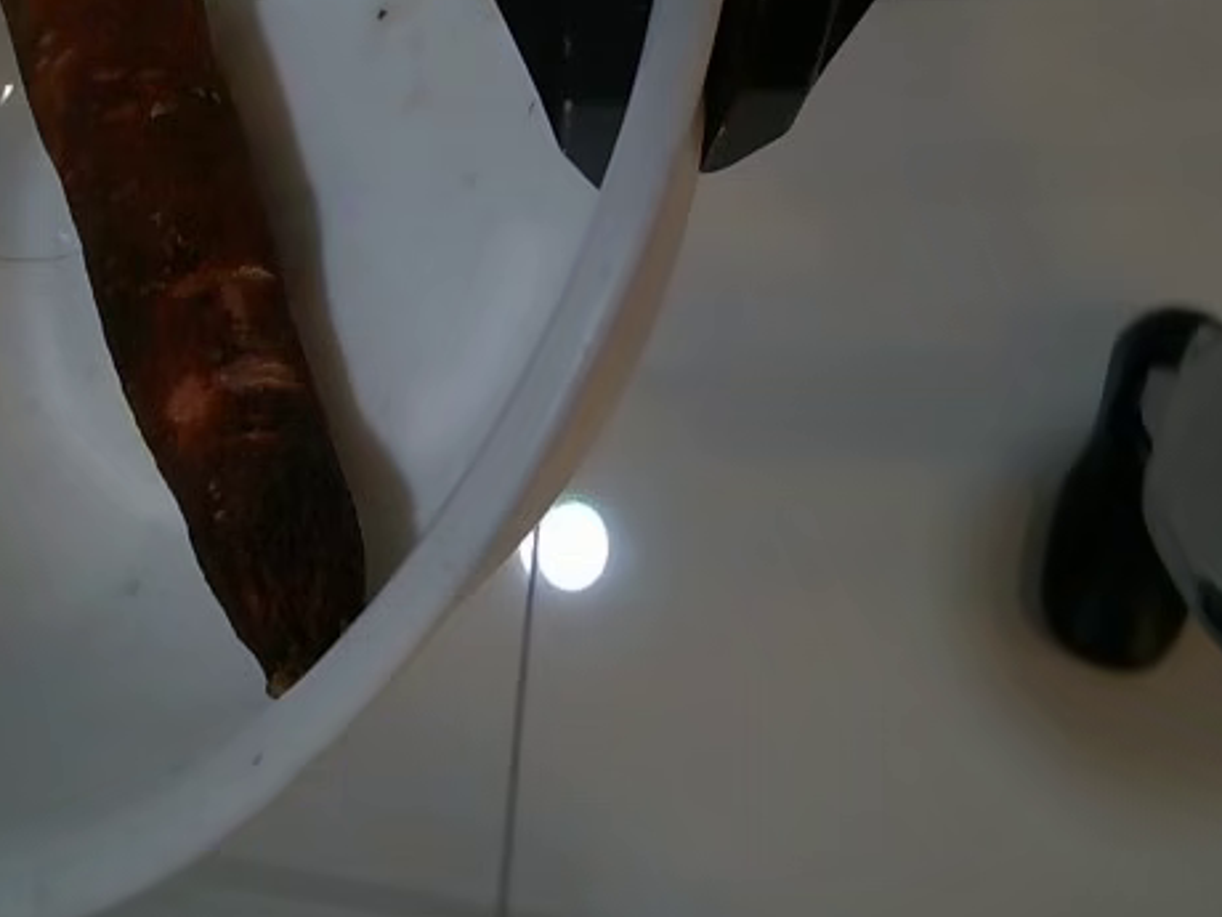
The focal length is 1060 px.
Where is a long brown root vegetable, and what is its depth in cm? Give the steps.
Location: (131, 110)
Opposite edges: (97, 301), (273, 249)
Size in pixels = √((273 - 97)² + (301 - 249)²) = 184 px
Physical size ≈ 2.2 cm
Depth = focal length · physical size / size in pixels = 1060 · 2.2 / 184 = 12.7 cm
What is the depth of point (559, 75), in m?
0.08
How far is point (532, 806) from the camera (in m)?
0.59
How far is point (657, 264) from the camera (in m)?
0.07
